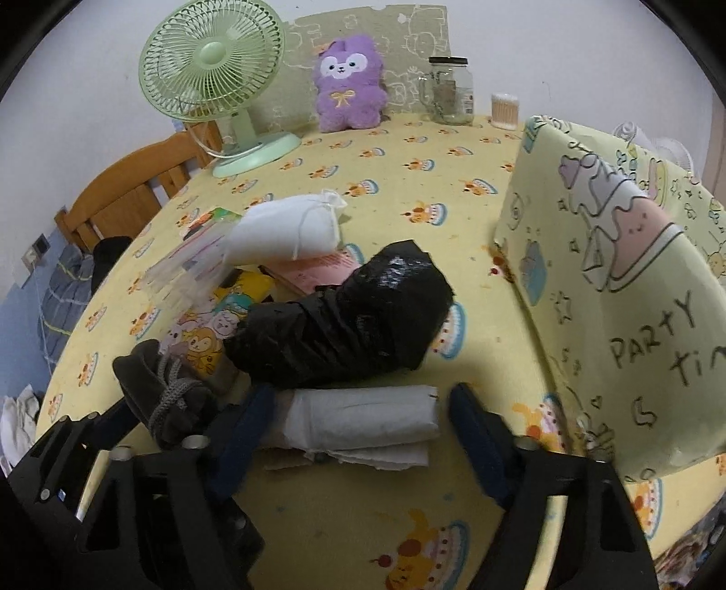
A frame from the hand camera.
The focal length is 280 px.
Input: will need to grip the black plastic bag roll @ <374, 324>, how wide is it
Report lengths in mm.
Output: 47 millimetres
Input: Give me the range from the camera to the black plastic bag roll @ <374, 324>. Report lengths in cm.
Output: 12.0 centimetres
